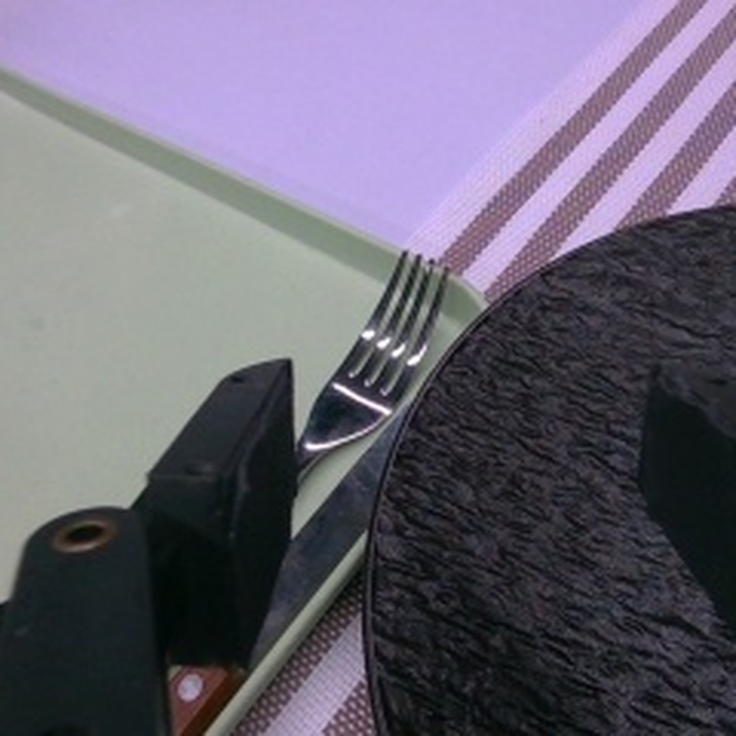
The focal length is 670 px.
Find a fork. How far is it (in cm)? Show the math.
Location: (378, 360)
Edge pixels: (329, 450), (437, 264)
Size in the image = sqrt((437 - 329)**2 + (450 - 264)**2) = 215 px
True size ~ 6.8 cm
Depth = focal length * true size / size in the image = 670 * 6.8 / 215 = 21.2 cm
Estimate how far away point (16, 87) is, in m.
0.355
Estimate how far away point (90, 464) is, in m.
0.211
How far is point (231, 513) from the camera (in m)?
0.070
